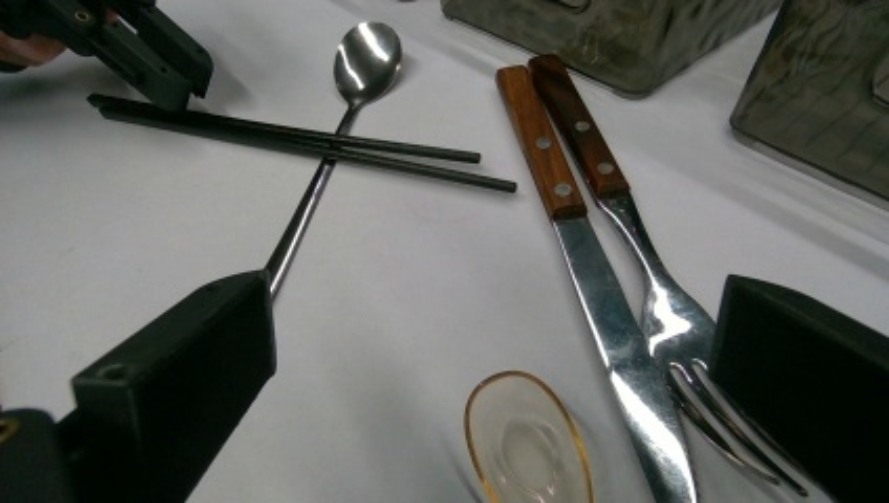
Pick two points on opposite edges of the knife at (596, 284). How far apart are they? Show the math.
Physical size ≈ 1.3 cm
Endpoints: (577, 292), (615, 278)
Size in pixels = √((615 − 577)² + (292 − 278)²) = 40 px
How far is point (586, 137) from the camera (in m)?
0.181
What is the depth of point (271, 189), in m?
0.198
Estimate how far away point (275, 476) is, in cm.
12.2
